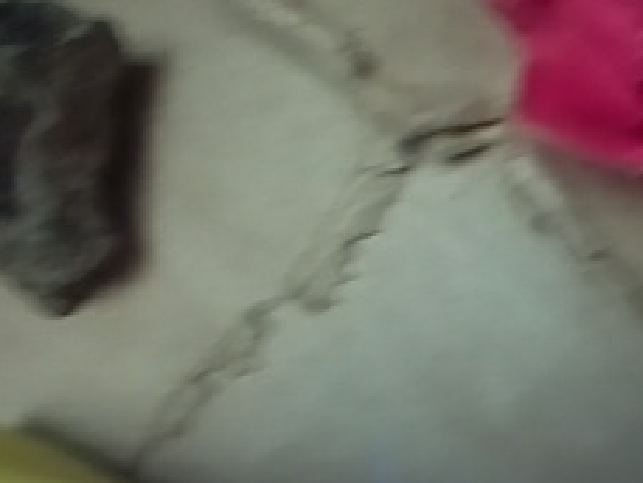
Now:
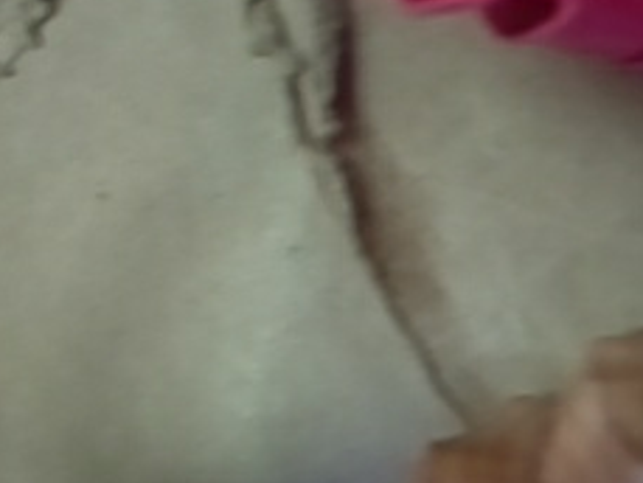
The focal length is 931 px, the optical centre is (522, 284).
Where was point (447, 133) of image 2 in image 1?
out of view
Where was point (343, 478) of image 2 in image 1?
out of view
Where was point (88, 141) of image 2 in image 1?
[406, 326]
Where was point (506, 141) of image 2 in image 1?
out of view
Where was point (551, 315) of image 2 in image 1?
out of view
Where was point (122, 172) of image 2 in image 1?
[439, 337]
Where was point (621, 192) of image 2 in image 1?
out of view
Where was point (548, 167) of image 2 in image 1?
out of view
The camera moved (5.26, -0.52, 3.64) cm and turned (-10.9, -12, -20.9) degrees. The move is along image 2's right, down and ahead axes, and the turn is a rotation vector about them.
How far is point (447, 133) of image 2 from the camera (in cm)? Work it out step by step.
Match in image 1: out of view, so can't triangulate
Estimated depth ≈ 7.8 cm
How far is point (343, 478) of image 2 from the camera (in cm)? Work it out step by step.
Match in image 1: out of view, so can't triangulate
Estimated depth ≈ 8.2 cm
